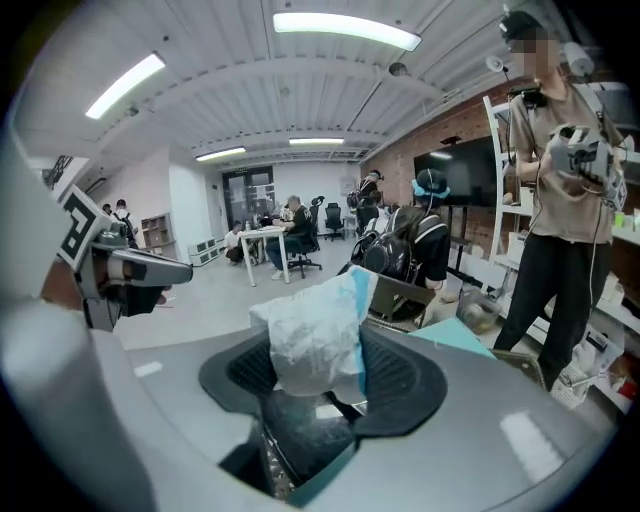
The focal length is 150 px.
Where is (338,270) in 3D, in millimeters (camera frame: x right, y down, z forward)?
(251, 293, 2431)

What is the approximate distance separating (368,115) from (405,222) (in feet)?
10.27

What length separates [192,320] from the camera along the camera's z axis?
4.111 ft

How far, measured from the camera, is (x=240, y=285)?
2.04m

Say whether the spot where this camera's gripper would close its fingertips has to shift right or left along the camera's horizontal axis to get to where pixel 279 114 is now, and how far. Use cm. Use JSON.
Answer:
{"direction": "left", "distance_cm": 81.8}

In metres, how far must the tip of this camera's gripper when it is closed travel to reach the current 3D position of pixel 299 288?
1.89

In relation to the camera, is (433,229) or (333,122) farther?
(333,122)

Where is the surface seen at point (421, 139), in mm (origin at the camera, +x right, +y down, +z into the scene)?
(1777, -2044, 2059)

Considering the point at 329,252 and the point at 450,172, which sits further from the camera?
the point at 329,252

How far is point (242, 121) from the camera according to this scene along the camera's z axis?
2.19 meters

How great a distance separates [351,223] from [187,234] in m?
4.67

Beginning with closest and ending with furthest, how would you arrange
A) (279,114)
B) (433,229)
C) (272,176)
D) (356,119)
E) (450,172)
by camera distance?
1. (433,229)
2. (450,172)
3. (279,114)
4. (356,119)
5. (272,176)

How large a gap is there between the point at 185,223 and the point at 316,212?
315.8cm

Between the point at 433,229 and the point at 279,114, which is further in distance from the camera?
the point at 279,114

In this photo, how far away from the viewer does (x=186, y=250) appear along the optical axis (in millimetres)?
2793

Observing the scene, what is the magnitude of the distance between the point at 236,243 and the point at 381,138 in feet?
13.85

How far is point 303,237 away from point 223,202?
4.17 meters

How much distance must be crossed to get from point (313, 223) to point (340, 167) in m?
3.49

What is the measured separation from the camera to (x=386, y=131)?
294.5 cm

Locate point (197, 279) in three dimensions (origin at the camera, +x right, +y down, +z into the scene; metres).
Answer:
(-2.281, 0.491, 2.260)

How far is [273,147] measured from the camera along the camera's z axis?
3488 millimetres

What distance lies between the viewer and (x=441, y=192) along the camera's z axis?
65.3cm

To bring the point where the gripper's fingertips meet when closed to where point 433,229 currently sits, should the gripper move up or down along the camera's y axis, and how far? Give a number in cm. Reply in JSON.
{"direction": "up", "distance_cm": 16.6}

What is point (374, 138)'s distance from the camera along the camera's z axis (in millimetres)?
3122

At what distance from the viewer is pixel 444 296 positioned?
130.4 centimetres

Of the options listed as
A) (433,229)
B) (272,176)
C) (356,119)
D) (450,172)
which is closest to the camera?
(433,229)

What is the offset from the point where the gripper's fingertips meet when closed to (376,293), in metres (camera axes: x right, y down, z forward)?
(0.274, 0.152, 0.611)
